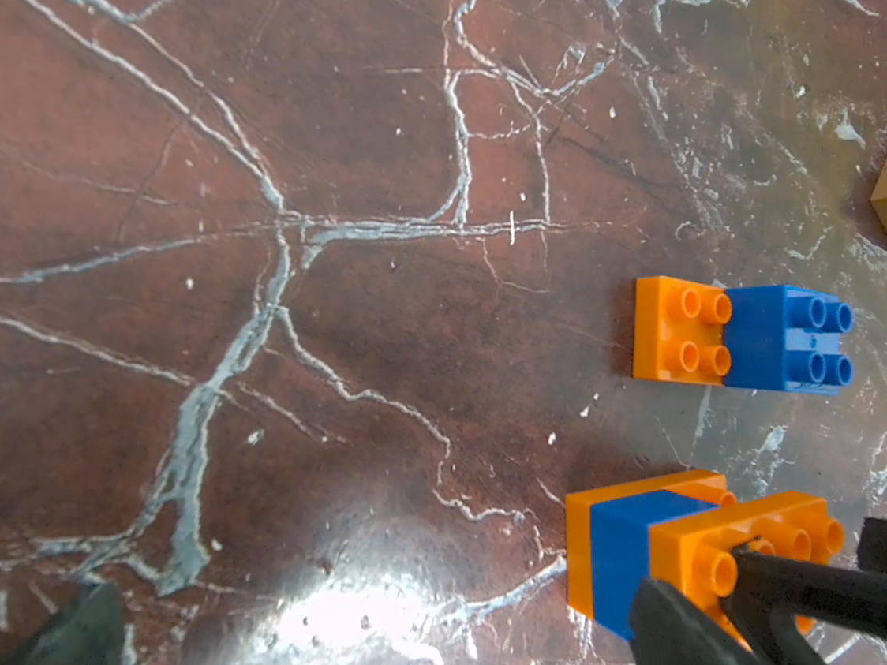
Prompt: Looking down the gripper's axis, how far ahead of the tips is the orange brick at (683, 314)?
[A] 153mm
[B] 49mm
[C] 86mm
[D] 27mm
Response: [C]

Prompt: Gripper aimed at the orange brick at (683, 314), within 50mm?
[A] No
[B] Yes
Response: [A]

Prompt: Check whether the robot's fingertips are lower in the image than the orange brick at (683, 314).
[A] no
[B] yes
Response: [B]

